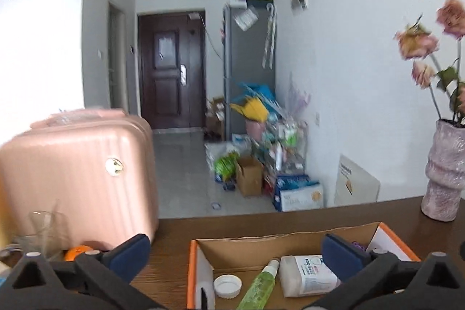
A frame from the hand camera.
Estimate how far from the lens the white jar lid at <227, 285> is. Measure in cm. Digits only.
38.0
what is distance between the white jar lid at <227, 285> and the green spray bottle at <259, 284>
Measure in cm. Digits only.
5.1
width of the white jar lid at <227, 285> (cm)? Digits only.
4.2
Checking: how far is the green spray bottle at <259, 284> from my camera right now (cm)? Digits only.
36.0
